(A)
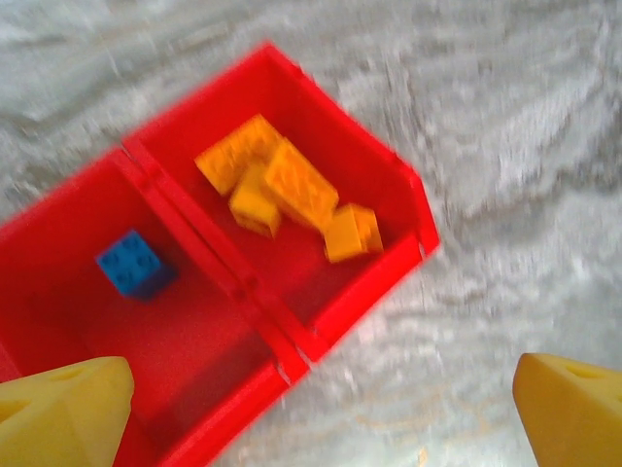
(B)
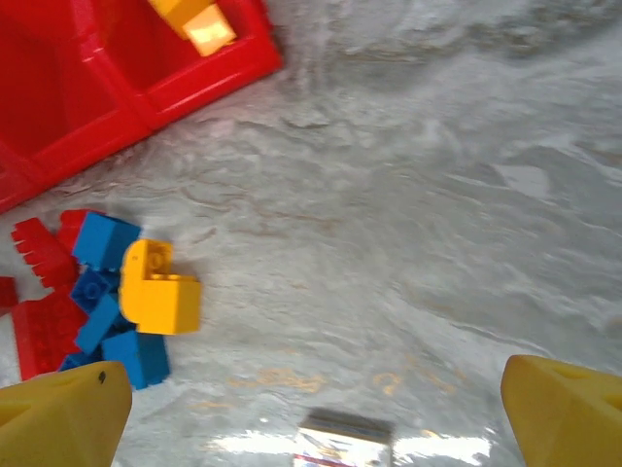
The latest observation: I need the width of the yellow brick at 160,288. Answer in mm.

60mm

